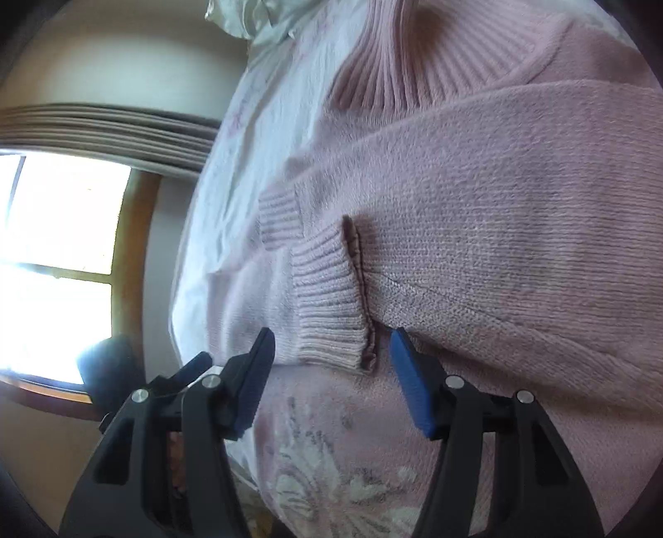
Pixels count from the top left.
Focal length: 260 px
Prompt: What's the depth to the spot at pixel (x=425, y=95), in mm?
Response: 119mm

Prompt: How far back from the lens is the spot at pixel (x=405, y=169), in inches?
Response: 5.4in

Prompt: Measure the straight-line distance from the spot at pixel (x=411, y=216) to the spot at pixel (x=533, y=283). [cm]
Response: 7.5cm

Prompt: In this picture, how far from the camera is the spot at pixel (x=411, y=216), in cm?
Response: 13.5cm

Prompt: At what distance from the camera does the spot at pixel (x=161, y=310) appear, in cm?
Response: 114.1cm

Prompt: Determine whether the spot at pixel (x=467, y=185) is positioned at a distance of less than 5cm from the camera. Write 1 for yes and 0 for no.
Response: 0

